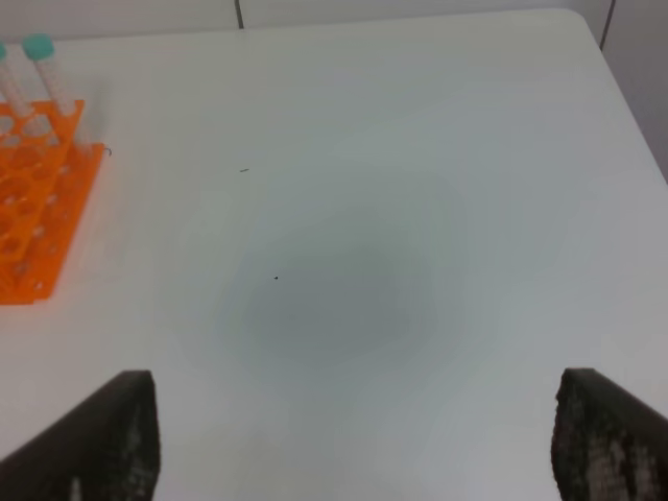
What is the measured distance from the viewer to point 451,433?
36.2 centimetres

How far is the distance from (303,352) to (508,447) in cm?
13.5

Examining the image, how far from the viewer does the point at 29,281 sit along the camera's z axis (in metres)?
0.436

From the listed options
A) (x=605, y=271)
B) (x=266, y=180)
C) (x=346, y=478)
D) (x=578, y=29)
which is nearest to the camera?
(x=346, y=478)

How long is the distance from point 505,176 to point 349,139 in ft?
0.441

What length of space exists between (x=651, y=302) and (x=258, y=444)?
26.5 centimetres

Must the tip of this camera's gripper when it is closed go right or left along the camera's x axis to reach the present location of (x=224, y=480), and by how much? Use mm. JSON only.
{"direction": "left", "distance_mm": 64}

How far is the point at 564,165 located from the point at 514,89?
105mm

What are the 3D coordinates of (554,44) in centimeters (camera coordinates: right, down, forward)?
(21.3, -20.2, 60.8)

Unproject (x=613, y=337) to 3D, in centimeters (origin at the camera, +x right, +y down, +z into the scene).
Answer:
(17.5, 5.1, 39.6)

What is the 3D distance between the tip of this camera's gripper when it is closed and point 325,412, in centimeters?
26.3

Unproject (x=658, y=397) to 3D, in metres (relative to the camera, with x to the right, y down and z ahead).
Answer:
(0.189, 0.082, 0.368)

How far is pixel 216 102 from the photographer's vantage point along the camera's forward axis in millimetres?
584

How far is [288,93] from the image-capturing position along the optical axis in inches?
23.09

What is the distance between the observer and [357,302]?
42.6 cm

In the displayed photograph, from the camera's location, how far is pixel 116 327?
426 millimetres

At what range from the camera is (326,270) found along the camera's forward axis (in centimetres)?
44.6

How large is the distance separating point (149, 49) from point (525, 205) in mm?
415

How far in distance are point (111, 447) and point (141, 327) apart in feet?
1.119

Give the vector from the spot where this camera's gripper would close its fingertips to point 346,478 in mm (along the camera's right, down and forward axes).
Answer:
(3, 93, 229)

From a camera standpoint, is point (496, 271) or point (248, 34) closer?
point (496, 271)

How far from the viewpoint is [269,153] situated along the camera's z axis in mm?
533

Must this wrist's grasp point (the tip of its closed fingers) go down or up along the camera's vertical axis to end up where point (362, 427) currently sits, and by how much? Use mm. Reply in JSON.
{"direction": "down", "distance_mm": 70}

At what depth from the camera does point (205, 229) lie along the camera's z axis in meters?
0.480

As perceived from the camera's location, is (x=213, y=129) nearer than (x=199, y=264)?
No

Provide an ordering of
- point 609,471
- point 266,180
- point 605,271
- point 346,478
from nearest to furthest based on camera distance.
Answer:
point 609,471 < point 346,478 < point 605,271 < point 266,180
